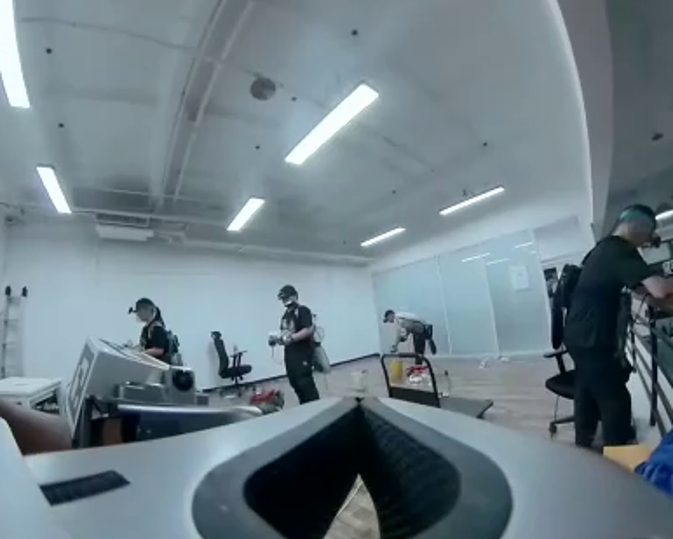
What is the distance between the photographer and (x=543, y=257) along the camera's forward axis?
14.407 feet

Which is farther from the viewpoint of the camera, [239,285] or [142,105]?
[239,285]

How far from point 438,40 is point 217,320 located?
17.726ft

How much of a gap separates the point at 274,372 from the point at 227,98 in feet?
15.605

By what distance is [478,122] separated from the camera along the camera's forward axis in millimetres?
3313

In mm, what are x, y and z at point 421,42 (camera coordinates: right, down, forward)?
(844, -2388, 2155)

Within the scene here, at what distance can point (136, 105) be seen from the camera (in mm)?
2360

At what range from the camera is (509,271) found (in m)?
4.760

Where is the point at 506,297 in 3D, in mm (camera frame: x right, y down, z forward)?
(3480, 579, 4745)

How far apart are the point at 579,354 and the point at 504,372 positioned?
301.7 cm

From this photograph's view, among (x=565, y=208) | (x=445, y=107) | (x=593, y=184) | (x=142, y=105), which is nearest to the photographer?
(x=593, y=184)

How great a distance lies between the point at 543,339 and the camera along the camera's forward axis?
4.069m

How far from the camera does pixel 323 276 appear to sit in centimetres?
644.7

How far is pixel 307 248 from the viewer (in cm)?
604.9

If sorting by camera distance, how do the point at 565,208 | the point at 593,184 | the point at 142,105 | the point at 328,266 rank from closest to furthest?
the point at 593,184, the point at 142,105, the point at 565,208, the point at 328,266

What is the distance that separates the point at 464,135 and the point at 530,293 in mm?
3294

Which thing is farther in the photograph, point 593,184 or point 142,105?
point 142,105

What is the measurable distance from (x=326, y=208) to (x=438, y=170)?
254.5cm

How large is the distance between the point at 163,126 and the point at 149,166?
96.2cm

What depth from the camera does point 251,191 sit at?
4.858 metres

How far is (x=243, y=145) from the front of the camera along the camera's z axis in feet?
11.755

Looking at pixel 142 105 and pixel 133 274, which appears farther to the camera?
pixel 133 274

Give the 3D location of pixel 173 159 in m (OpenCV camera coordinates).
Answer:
(-2.426, -1.610, 3.421)
